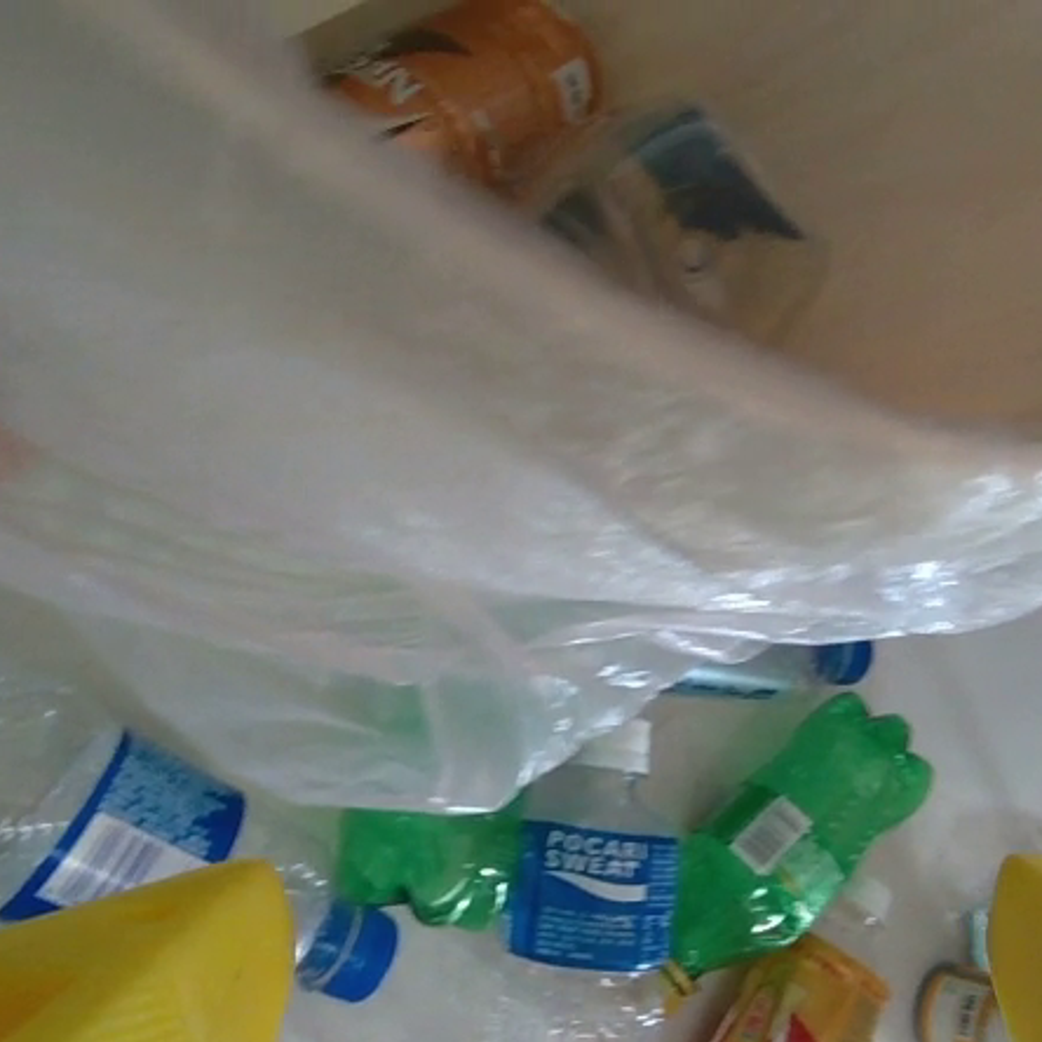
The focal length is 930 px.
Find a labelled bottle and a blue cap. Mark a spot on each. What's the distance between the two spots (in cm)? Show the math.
Labelled bottle: at (587, 949), depth ≈ 31.2 cm
Blue cap: at (353, 949), depth ≈ 29.1 cm
Gap in the image plane ≈ 7.4 cm
Depth gap = 31.2 − 29.1 = 2.1 cm
Total distance = √(gap in the image plane² + depth gap²) = √(7.4² + 2.1²) = 7.7 cm
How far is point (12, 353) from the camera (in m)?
0.064
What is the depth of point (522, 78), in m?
0.269
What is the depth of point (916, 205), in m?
0.216
